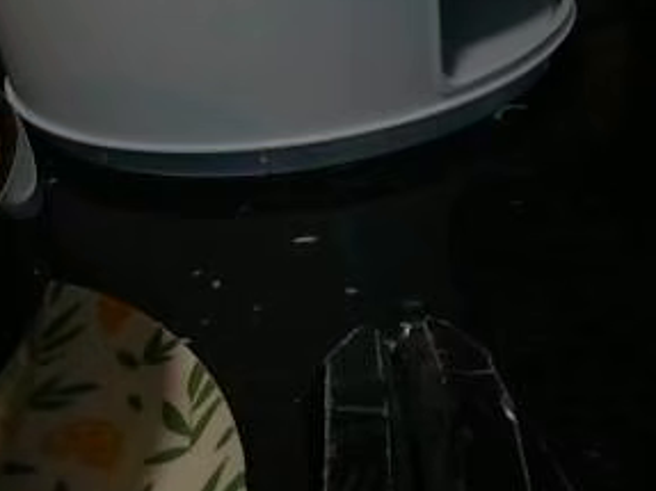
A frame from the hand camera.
[INFO] lens-to-pixel column 8, row 179 distance (centimetres): 15.6
[INFO] pixel column 289, row 213 depth (from camera) (centimetres): 28.7
[INFO] lens-to-pixel column 24, row 94 distance (centimetres): 33.5
[INFO] pixel column 451, row 208 depth (from camera) (centimetres): 27.8
[INFO] depth reading for pixel column 410, row 83 (centimetres): 29.9
[INFO] depth at pixel column 307, row 76 (centimetres): 28.9
